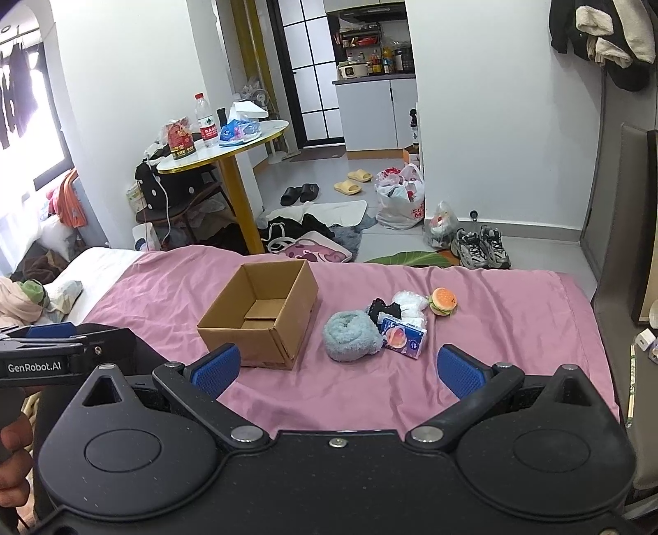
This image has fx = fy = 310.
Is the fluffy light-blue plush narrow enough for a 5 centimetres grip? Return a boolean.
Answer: false
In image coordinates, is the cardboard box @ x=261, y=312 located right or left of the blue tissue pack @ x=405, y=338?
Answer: left
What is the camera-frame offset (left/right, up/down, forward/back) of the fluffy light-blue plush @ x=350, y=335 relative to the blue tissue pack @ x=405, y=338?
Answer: 9.0 centimetres left; 1.0 centimetres up; 1.0 centimetres back
